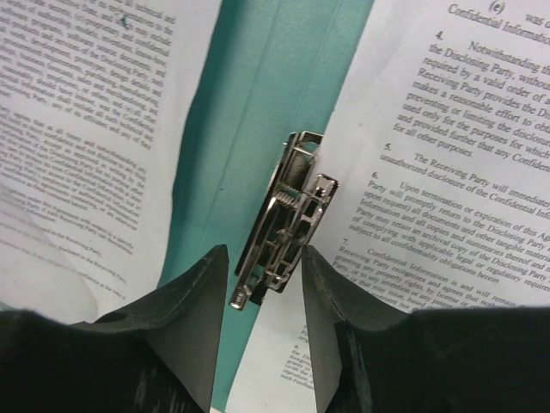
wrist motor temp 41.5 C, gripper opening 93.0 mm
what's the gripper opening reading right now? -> 93.0 mm
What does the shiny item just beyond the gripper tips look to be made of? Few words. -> Shiny metal
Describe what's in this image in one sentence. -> Two dark gripper fingers reach toward a shiny metal mechanism lying on a teal surface between sheets of printed paper.
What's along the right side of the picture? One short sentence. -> It's a sheet of paper printed with numbered paragraphs.
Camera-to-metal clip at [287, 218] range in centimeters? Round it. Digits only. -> 16
